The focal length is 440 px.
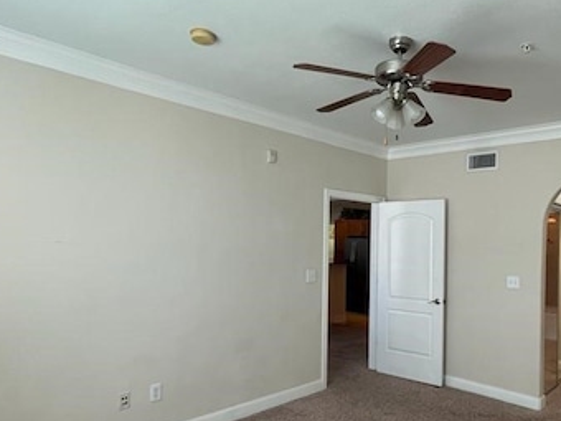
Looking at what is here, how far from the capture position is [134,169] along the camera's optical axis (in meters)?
3.40

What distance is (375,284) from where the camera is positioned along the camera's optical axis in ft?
16.4

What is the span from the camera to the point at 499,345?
12.9 feet

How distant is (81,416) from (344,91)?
9.30 ft

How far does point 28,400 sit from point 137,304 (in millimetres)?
800

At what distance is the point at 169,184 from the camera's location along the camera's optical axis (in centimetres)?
354

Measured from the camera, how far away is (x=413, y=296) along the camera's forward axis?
4.61m

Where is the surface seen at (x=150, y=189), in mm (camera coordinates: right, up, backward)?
(-873, 135, -3449)

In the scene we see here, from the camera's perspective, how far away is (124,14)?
2575 mm

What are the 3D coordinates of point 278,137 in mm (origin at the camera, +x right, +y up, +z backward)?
(28, 648, -4189)

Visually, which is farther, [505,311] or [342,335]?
[342,335]

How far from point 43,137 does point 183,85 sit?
1.01 m

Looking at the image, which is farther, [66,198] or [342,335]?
[342,335]

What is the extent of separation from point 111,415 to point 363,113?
2.94 meters

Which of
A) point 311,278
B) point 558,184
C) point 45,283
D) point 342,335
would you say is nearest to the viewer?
point 45,283

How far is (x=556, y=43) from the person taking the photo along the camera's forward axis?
2.27m

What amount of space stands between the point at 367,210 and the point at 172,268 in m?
5.94

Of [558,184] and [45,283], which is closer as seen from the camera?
[45,283]

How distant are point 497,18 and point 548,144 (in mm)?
2155

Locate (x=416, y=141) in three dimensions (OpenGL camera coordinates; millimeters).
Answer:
(1505, 746, -4649)

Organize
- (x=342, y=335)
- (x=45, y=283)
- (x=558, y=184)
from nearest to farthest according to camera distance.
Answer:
(x=45, y=283) < (x=558, y=184) < (x=342, y=335)

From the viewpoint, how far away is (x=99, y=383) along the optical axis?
3.17 meters

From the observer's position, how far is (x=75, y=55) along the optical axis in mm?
3154
